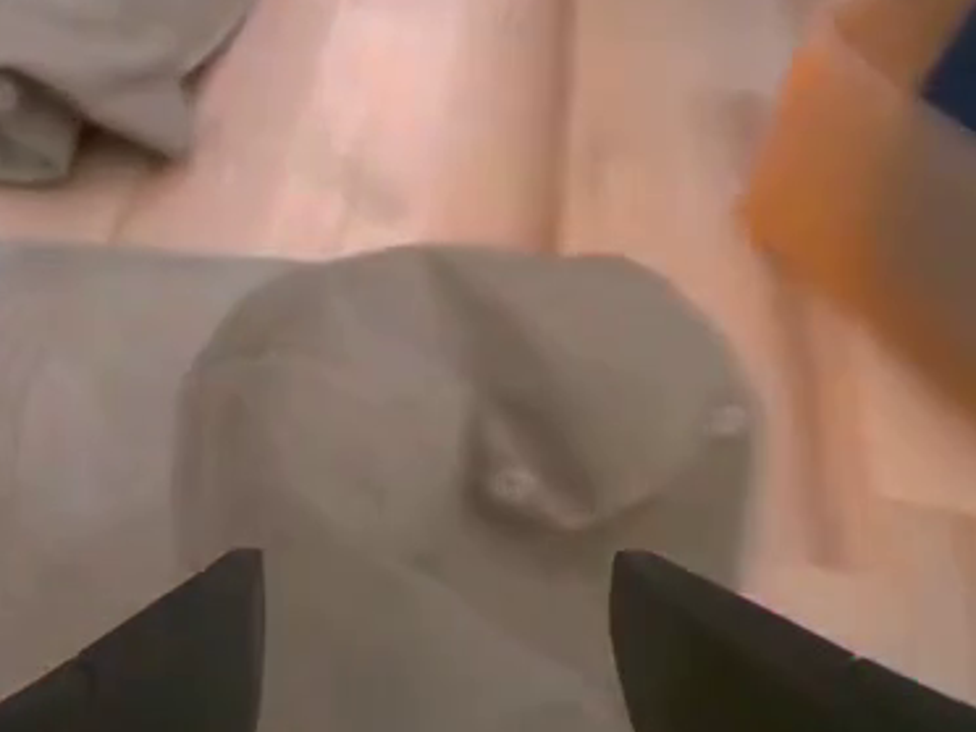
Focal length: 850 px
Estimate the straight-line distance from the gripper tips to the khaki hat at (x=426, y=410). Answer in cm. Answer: 8.3
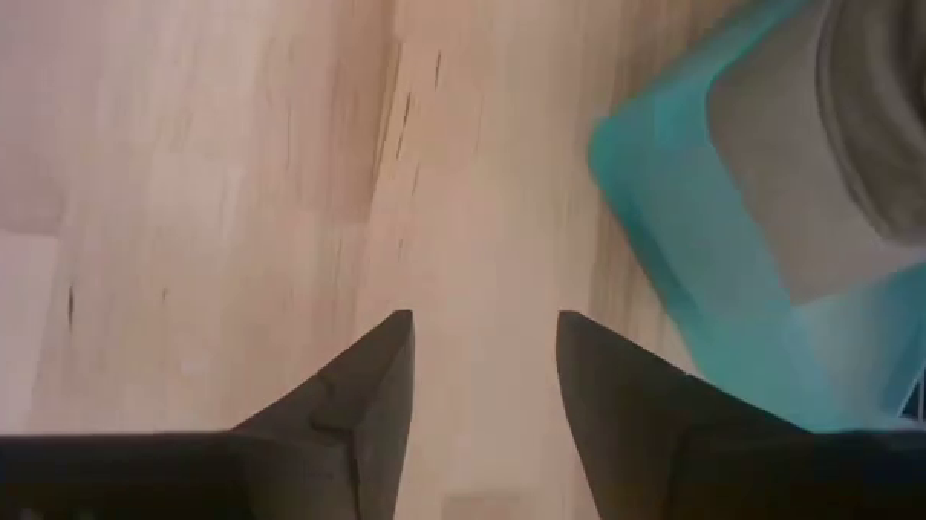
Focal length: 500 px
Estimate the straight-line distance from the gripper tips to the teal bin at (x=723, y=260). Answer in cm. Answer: 15.0
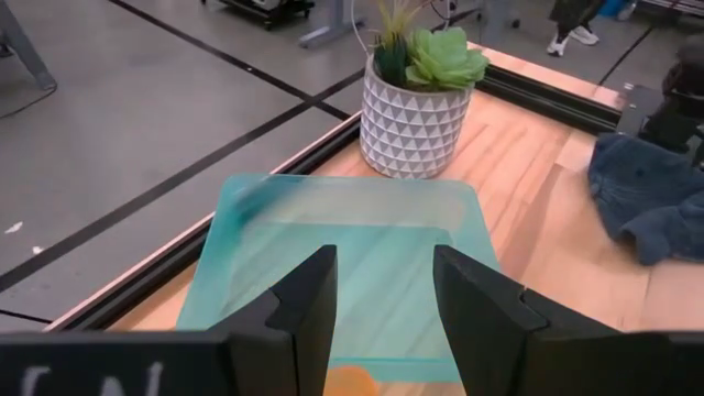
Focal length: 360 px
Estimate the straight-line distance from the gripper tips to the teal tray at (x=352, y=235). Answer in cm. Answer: 28.8
